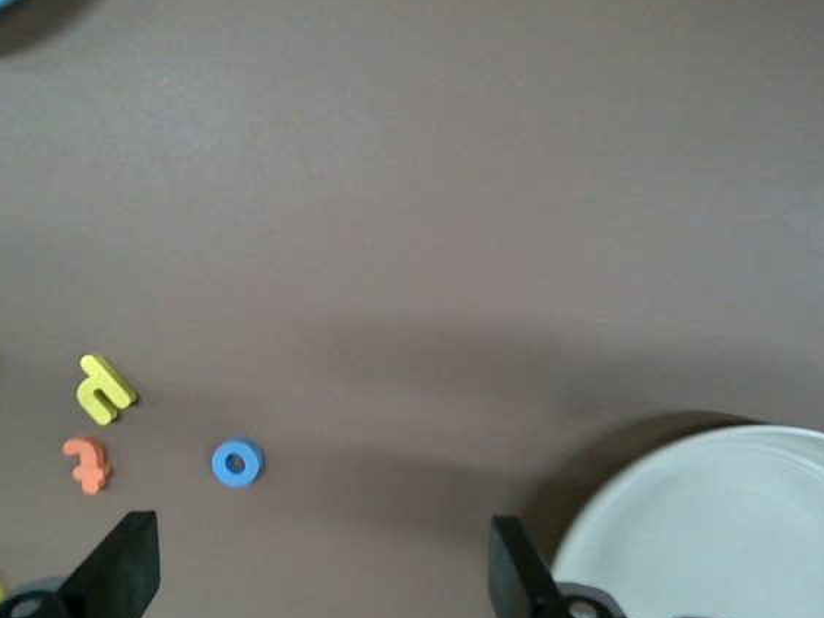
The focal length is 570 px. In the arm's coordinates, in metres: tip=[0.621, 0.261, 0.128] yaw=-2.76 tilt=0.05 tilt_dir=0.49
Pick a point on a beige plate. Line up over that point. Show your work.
Beige plate: pixel (713, 525)
Going straight down, the gripper lands at: (355, 405)
Gap right in the image ~ 0.186 m
Gap up in the image ~ -0.063 m
Image right, in the arm's axes = (cos(yaw), sin(yaw)) = (cos(-2.76), sin(-2.76)) = (-0.928, -0.372)
Image up, in the arm's axes = (-sin(yaw), cos(yaw)) = (0.372, -0.928)
Move = gap right * image right + gap up * image up = 0.186 * (-0.928, -0.372) + (-0.063) * (0.372, -0.928) = (-0.196, -0.011) m
Target = tip + move = (0.621, 0.261) + (-0.196, -0.011) = (0.425, 0.250) m
Length of the move = sqrt((-0.196)**2 + (-0.011)**2) = 0.196 m
Lined up already (within 0.02 m)? 0.196 >= 0.02, so no
